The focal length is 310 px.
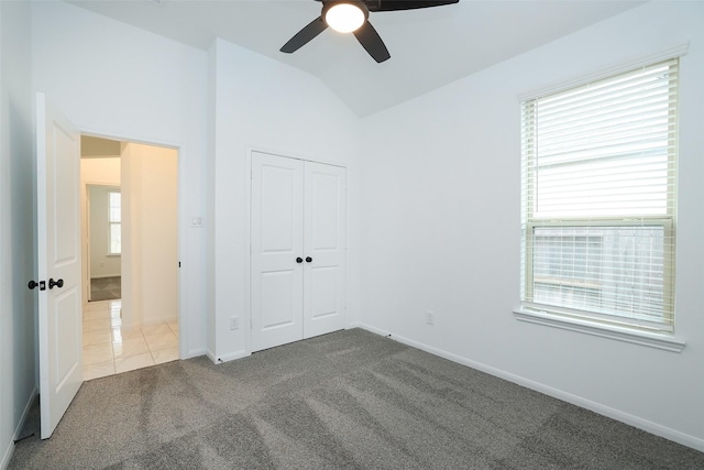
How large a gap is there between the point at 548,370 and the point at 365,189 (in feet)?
8.78

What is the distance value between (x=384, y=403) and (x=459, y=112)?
2.66 m

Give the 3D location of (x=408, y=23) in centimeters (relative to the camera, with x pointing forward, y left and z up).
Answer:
(267, -49, 182)

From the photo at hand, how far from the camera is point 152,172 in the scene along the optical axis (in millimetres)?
4121

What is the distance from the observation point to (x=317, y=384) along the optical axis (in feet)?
8.40

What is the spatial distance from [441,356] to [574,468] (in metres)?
1.48

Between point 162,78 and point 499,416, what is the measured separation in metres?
4.01

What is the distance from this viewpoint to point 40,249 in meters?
1.82

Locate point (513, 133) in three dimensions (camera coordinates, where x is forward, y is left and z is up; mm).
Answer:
(2619, -1368, 859)

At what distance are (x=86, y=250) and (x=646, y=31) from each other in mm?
8450

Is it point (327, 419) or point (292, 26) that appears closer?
point (327, 419)

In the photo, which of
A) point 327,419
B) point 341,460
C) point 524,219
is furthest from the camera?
point 524,219

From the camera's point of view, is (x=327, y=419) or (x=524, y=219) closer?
(x=327, y=419)

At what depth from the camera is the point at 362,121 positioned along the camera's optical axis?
160 inches

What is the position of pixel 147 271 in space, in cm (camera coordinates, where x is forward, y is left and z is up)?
(412, 272, -48)

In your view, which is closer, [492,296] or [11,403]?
[11,403]

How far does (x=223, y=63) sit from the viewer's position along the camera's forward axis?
2990mm

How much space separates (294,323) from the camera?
3.54 meters

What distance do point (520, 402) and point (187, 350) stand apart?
3.00 meters

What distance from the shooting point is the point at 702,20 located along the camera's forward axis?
5.96ft

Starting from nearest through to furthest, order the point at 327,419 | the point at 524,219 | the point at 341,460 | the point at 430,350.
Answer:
the point at 341,460, the point at 327,419, the point at 524,219, the point at 430,350

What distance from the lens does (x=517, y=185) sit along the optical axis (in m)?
2.60

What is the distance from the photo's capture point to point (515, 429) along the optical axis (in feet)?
6.57
